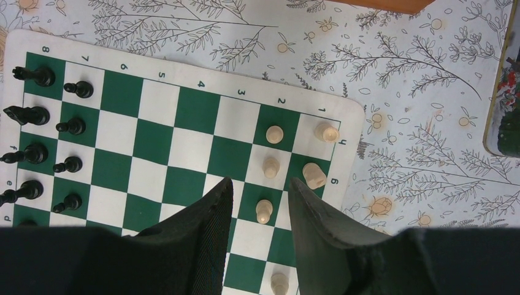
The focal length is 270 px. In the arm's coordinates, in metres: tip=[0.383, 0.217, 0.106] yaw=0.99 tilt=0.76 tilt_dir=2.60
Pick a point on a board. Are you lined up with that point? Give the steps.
Board: pixel (179, 118)
Spot straight below the gripper: (266, 159)
Gap right in the picture ≈ -0.080 m
Gap up in the picture ≈ 0.037 m
Picture right, in the arm's axes = (cos(yaw), sin(yaw)) = (cos(0.99), sin(0.99)) = (0.549, 0.836)
Picture up, in the arm's axes = (-sin(yaw), cos(yaw)) = (-0.836, 0.549)
Move = gap right × picture right + gap up × picture up = -0.080 × (0.549, 0.836) + 0.037 × (-0.836, 0.549) = (-0.075, -0.047) m
New position = tip + move = (0.383, 0.217) + (-0.075, -0.047) = (0.308, 0.170) m
Distance to move = √((-0.075)² + (-0.047)²) = 0.089 m
Lined up (within 0.02 m)? 0.089 ≥ 0.02, so no
